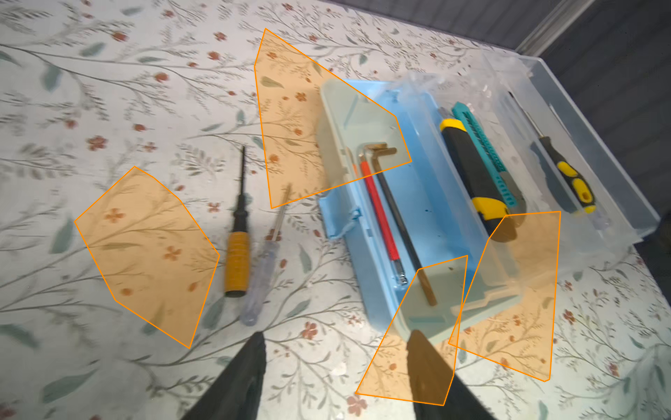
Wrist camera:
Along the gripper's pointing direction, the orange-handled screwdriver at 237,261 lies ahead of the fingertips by 11.2 centimeters.
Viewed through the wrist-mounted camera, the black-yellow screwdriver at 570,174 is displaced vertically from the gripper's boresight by 1.5 centimeters up.
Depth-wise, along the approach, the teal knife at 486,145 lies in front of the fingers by 22.3 centimeters.
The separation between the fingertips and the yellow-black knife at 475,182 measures 22.2 centimeters.
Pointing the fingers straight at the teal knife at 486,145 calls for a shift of 18.6 centimeters to the right and 2.5 centimeters up.
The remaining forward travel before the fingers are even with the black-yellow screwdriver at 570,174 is 15.3 centimeters.
